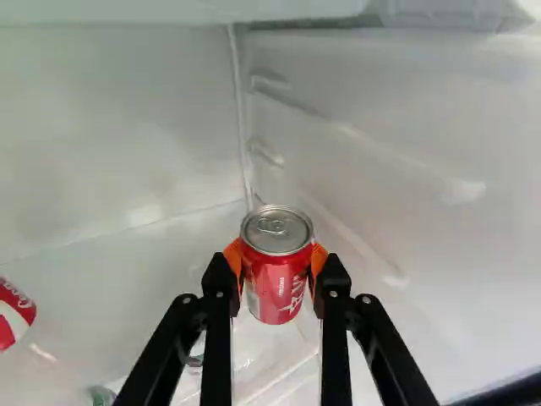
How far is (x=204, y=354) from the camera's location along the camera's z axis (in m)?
0.093

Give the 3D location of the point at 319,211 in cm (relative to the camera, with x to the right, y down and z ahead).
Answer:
(4.4, -0.1, 22.0)

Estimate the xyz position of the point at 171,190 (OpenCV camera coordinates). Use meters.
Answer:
(-0.165, -0.032, 0.306)

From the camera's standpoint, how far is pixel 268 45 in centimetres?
21.2

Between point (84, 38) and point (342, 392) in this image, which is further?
point (84, 38)

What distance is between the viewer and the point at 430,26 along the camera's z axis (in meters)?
0.096

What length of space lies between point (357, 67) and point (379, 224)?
114 mm

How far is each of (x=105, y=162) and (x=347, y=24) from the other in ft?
0.979

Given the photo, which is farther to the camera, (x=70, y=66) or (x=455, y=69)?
(x=70, y=66)

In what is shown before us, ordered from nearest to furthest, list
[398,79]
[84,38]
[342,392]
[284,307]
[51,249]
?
1. [342,392]
2. [398,79]
3. [284,307]
4. [84,38]
5. [51,249]

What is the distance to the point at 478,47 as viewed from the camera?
8.5cm

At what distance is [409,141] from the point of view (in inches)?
4.82

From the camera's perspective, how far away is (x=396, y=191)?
0.455 ft

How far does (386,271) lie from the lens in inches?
6.54

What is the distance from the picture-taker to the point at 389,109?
127 millimetres

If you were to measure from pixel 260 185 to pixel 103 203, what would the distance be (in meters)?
0.220

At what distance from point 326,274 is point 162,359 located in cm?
9.8

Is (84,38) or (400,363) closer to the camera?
(400,363)

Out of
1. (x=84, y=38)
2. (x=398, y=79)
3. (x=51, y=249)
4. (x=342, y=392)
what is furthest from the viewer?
(x=51, y=249)

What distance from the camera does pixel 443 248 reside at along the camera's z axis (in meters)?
0.124

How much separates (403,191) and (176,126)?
0.279m

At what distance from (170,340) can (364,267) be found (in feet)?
0.524

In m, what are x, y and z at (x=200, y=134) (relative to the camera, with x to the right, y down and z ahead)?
(-0.112, -0.112, 0.288)
